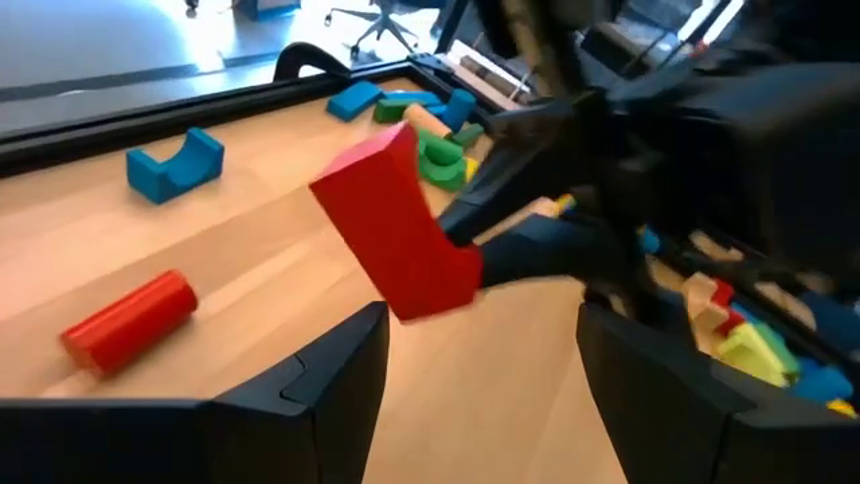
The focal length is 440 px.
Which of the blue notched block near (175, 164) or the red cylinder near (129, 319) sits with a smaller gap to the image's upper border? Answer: the blue notched block
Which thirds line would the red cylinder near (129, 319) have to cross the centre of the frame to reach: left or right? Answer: right
